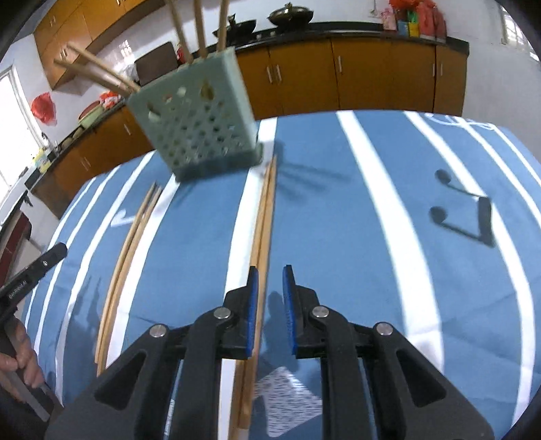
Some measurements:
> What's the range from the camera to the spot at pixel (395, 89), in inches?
42 inches
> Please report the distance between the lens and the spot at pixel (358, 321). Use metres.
0.12 metres
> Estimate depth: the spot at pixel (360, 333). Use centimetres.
7 centimetres
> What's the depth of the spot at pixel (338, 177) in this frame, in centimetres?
21 centimetres
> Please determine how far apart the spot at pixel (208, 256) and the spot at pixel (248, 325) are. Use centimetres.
12 centimetres
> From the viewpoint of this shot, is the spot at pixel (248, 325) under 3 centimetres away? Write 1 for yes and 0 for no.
0
